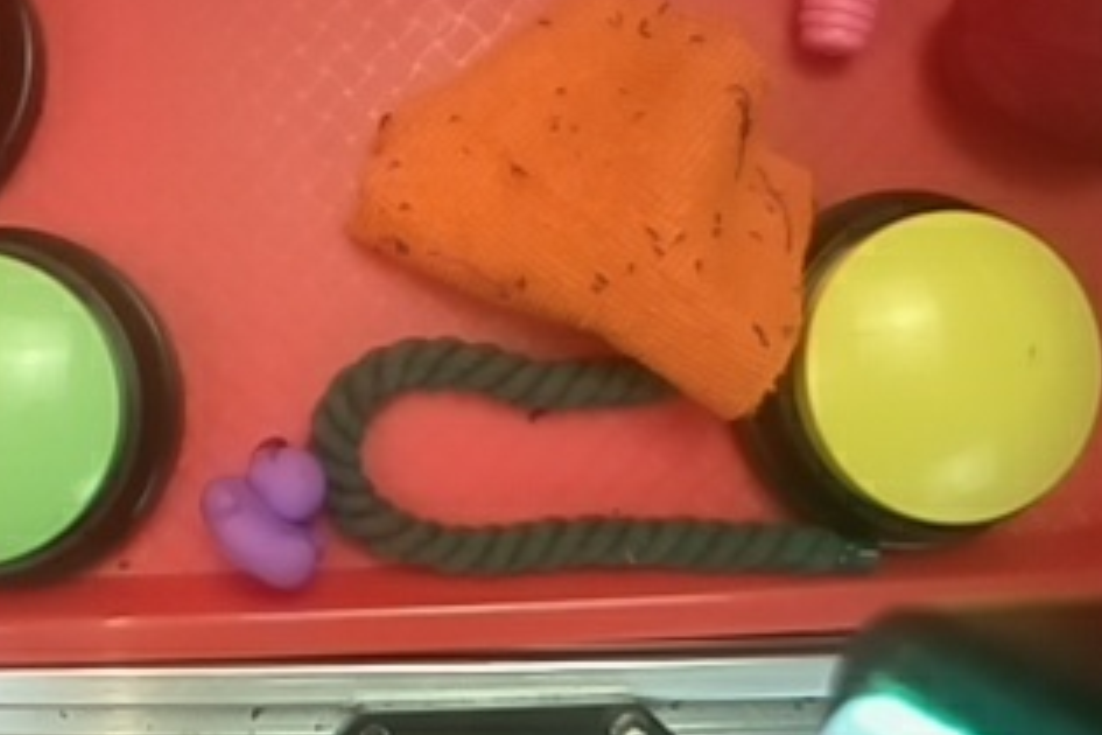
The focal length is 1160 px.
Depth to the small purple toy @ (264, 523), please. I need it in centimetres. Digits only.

25.7

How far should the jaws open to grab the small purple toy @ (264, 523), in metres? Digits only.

0.028

